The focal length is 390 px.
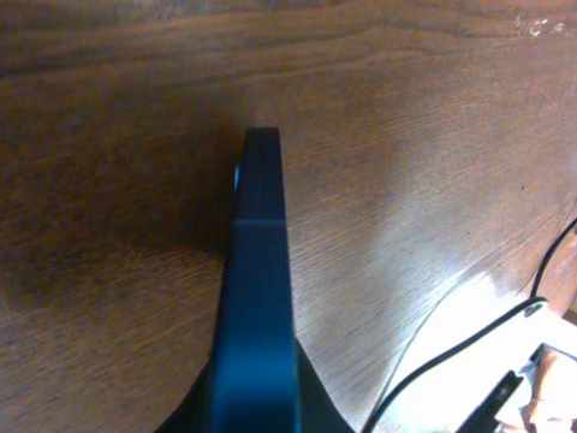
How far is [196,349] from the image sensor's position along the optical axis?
0.372 ft

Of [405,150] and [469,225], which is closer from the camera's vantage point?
[405,150]

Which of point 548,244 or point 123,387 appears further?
point 548,244

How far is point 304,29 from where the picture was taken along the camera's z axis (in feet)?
0.31

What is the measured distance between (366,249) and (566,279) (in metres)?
0.59

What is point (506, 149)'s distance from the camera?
0.21 metres

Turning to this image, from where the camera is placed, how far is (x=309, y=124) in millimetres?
108

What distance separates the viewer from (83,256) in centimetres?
7.9

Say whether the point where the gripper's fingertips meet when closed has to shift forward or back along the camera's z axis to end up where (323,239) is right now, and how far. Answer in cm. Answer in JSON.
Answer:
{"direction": "forward", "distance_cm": 3.9}

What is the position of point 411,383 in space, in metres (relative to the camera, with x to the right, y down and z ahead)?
(0.083, 0.112, 0.267)

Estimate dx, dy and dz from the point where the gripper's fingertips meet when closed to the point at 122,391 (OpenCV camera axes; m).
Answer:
(-0.038, 0.012, 0.006)

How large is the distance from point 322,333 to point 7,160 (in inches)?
5.02

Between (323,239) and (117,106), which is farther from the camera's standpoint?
(323,239)

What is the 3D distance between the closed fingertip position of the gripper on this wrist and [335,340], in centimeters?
8.2

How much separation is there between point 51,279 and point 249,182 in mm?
45

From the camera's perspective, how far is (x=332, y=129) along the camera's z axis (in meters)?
0.12

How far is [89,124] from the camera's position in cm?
7.0

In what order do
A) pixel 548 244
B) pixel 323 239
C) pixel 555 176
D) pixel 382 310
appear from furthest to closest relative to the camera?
pixel 548 244, pixel 555 176, pixel 382 310, pixel 323 239

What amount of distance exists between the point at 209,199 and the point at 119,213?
22mm

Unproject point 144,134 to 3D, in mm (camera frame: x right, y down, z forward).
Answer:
(-29, -17, 78)

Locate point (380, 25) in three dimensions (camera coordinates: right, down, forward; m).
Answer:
(0.026, -0.054, 0.112)

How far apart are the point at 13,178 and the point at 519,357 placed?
0.70 metres

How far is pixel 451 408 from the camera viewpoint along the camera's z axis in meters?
0.08

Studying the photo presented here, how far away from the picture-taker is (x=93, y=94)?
0.225ft

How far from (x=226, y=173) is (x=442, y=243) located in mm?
148

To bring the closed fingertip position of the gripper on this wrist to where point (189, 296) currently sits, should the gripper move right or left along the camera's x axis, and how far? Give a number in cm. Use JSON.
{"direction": "left", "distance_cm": 2.1}

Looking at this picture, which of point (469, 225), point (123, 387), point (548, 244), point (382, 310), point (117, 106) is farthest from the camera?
point (548, 244)
